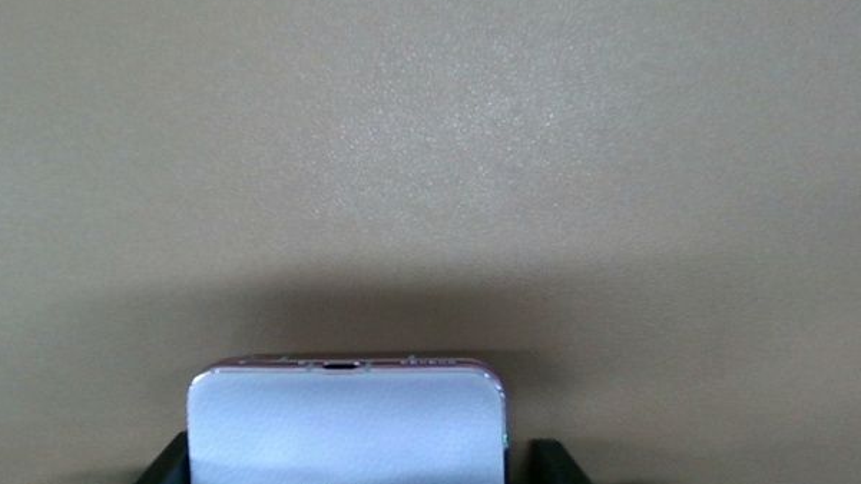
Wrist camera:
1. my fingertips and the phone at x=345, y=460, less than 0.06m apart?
yes
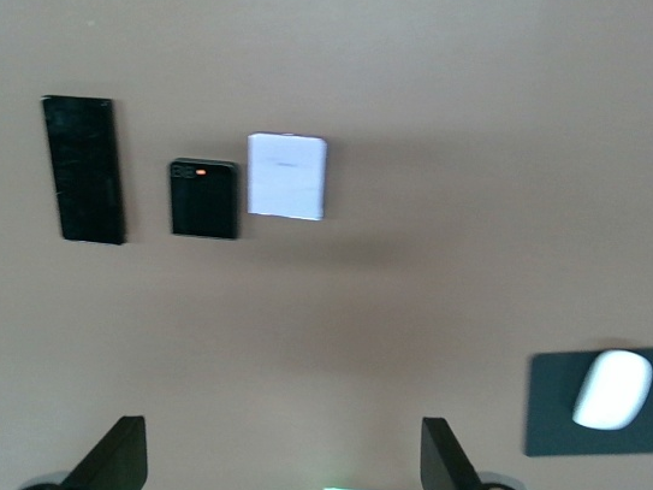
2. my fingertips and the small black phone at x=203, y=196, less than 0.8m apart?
yes
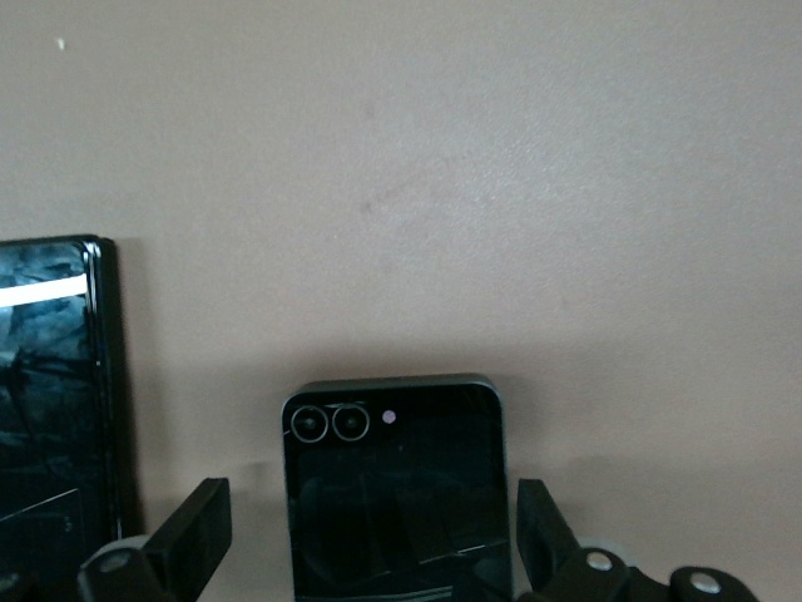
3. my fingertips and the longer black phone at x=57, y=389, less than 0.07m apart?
no
